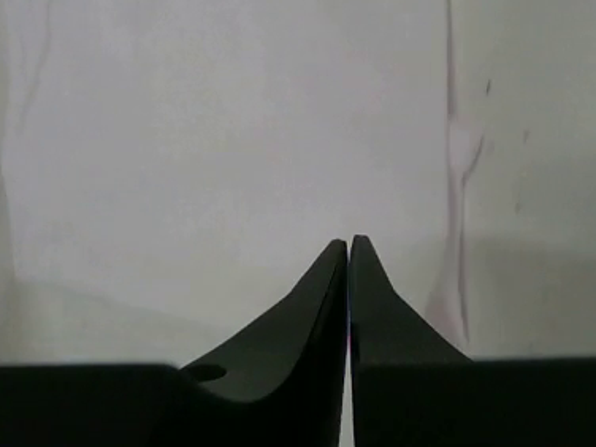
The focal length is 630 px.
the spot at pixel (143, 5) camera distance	0.322 m.
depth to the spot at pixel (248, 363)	0.081 m.
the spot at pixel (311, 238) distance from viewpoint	0.262 m.
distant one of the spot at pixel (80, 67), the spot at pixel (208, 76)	The spot at pixel (80, 67).
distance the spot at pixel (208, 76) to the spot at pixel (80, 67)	0.119 m.
